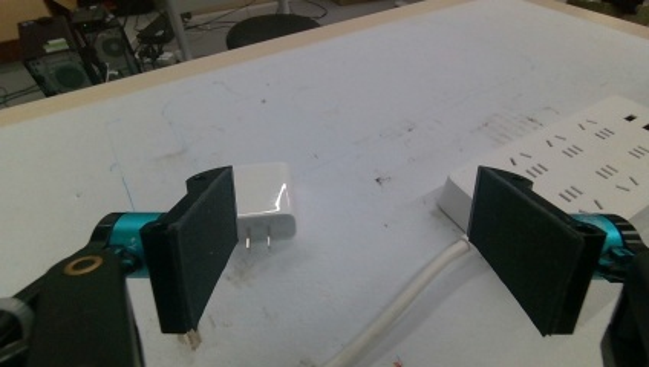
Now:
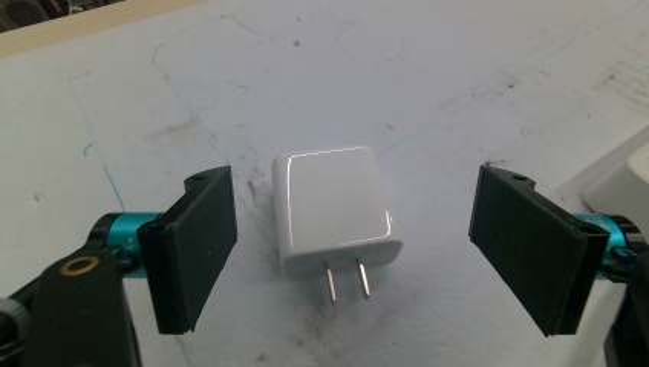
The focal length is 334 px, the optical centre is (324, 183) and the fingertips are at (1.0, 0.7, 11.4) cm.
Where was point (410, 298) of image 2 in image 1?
[304, 257]
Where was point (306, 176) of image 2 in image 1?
[243, 178]
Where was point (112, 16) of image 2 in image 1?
[137, 82]
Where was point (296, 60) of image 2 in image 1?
[261, 112]
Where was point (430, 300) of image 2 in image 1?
[317, 258]
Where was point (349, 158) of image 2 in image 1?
[271, 169]
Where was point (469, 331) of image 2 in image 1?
[337, 276]
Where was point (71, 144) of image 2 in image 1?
[102, 163]
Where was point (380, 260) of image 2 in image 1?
[285, 231]
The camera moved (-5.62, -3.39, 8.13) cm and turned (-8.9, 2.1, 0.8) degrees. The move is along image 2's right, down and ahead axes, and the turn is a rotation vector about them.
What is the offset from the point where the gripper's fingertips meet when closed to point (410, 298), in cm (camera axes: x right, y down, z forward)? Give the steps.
Same point in image 1: (304, 257)
Lens distortion: small
Corrected for the turn = (304, 257) rotated by (8.9, -2.1, -0.8) degrees = (293, 204)
Disparity in x = 293 - 410 = -117 px
Pixels from centre = 293 - 324 = -31 px
Depth = (focal length * move right - pixels from centre * move ahead) / disparity = (334 * (-5.62) - (-31) * 8.13) / (-117) = (-1877.08 - (-252.03)) / (-117) = -1625.05 / (-117) = 13.9 cm
Right of the camera = (x - centre x) * depth / focal length = (410 - 324) * 13.9 / 334 = 3.6 cm
Down from the camera = (y - centre y) * depth / focal length = (298 - 183) * 13.9 / 334 = 4.8 cm
Offset = (right, down, depth) - fingertips = (3.6, 4.8, 13.9) - (1.0, 0.7, 11.4) = (2.6, 4.1, 2.5) cm
Between the fingers? no
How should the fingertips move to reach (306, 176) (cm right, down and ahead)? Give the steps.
Same point in image 1: (243, 178)
Lens distortion: small
Corrected for the turn = (243, 178) rotated by (8.9, -2.1, -0.8) degrees = (228, 127)
Disparity in x = 228 - 306 = -78 px
Pixels from centre = 228 - 324 = -96 px
Depth = (focal length * move right - pixels from centre * move ahead) / disparity = (334 * (-5.62) - (-96) * 8.13) / (-78) = (-1877.08 - (-780.48)) / (-78) = -1096.6 / (-78) = 14.1 cm
Right of the camera = (x - centre x) * depth / focal length = (306 - 324) * 14.1 / 334 = -0.8 cm
Down from the camera = (y - centre y) * depth / focal length = (176 - 183) * 14.1 / 334 = -0.3 cm
Offset = (right, down, depth) - fingertips = (-0.8, -0.3, 14.1) - (1.0, 0.7, 11.4) = (-1.8, -1.0, 2.7) cm
Between the fingers? no
